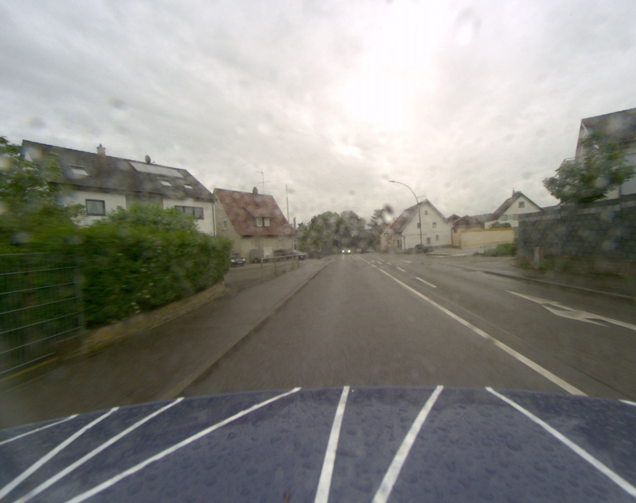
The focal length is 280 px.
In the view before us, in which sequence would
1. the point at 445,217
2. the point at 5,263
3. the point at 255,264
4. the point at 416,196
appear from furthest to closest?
the point at 445,217
the point at 416,196
the point at 255,264
the point at 5,263

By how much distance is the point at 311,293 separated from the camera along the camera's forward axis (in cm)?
988

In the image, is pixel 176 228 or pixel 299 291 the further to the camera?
pixel 299 291

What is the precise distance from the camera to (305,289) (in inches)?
421

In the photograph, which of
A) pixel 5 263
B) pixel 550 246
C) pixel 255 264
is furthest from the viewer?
pixel 255 264

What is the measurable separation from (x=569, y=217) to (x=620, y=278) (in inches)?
120

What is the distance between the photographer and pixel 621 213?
7.79m

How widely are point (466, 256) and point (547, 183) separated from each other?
49.8ft

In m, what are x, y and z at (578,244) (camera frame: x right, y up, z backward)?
(9.98, 0.26, -9.53)

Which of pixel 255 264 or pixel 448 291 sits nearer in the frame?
pixel 448 291

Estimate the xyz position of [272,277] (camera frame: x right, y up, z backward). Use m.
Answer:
(-2.31, -1.37, -15.02)

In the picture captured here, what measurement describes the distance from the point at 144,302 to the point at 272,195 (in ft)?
130

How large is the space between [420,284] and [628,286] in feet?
20.6

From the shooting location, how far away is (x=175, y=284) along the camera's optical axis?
576 centimetres

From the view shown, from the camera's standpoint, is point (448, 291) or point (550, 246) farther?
point (550, 246)

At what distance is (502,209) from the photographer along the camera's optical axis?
56.4m

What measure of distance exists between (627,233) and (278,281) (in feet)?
41.6

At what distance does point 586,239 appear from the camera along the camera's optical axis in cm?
911

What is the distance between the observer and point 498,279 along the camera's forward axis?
11.4 m

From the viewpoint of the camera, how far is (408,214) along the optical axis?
62.4 meters

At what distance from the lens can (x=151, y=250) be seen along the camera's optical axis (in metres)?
5.15

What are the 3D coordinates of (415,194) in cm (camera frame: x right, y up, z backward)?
(1254, 726, -3389)

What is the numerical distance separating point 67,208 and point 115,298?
13.3 meters
